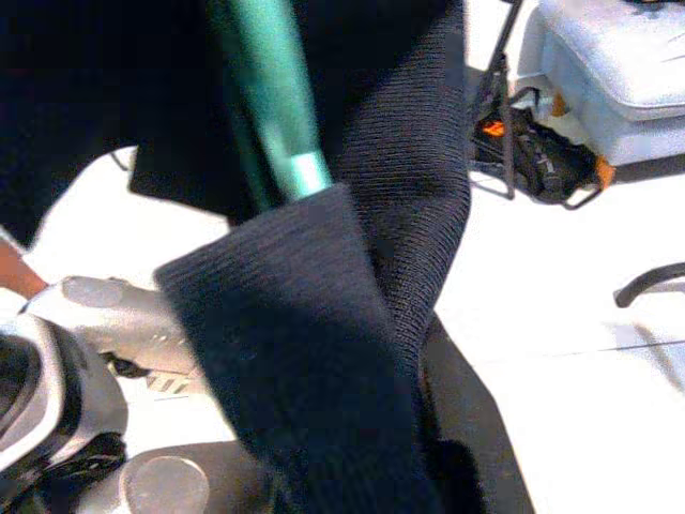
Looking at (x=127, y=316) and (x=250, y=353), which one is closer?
(x=250, y=353)

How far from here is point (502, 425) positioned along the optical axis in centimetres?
6.9

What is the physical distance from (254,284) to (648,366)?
3.492 ft

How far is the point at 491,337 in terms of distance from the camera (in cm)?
95.6

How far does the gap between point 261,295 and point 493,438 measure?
42 millimetres

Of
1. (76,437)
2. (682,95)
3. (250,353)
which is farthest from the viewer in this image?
(682,95)

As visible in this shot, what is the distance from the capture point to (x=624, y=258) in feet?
3.324

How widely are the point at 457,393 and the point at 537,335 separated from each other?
0.979 meters

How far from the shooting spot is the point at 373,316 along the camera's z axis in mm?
66

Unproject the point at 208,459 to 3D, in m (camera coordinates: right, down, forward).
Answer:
(-0.102, 0.160, 0.332)

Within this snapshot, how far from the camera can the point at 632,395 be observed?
0.858m

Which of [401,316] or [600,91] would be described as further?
[600,91]

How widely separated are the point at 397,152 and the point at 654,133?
1106 millimetres

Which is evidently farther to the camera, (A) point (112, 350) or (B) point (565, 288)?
(B) point (565, 288)

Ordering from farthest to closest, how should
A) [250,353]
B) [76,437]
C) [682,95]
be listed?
[682,95]
[76,437]
[250,353]

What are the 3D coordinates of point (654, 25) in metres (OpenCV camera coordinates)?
(0.683, -0.493, 0.941)

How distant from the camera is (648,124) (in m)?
0.918

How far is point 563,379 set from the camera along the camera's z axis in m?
0.890

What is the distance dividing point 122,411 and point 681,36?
119.9cm

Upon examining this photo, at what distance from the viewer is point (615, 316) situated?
3.089 ft

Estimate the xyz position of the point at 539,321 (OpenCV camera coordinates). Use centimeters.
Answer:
(44.3, 15.6, 96.0)

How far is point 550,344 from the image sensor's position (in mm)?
931

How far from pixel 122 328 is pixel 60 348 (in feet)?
0.363
